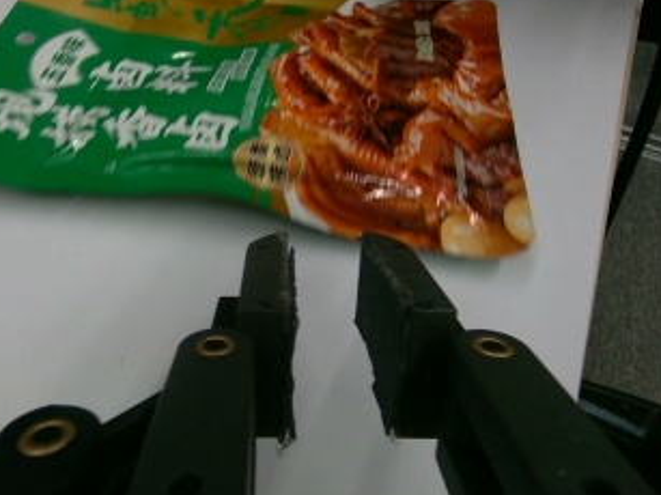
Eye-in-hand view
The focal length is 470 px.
Query: If you measured from the camera, how much farther would the point at (341, 74) be than the point at (197, 369), in m?
Result: 0.137m
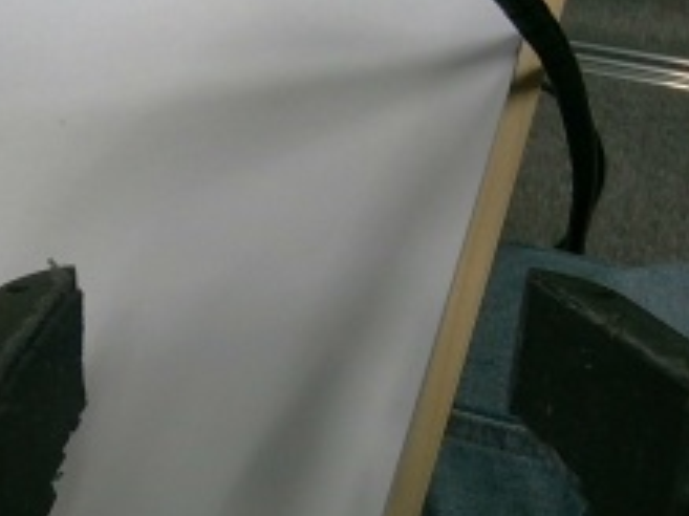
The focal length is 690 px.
Query: If you measured from the camera, how much farther would the point at (127, 33) be than the point at (646, 492), in m?
Result: 0.157m
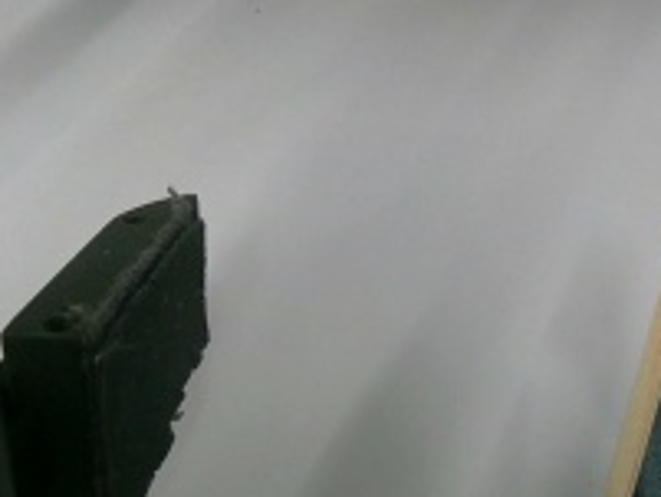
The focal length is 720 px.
Query: If you measured from the camera, how much farther would the point at (550, 245) be than the point at (31, 337), in m?
Result: 0.081m
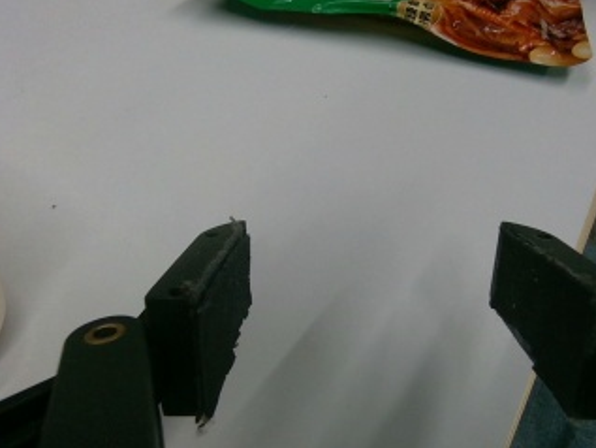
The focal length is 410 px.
Query: If you measured from the camera, how much farther would the point at (111, 153) be than the point at (555, 288), in m?
Result: 0.110m
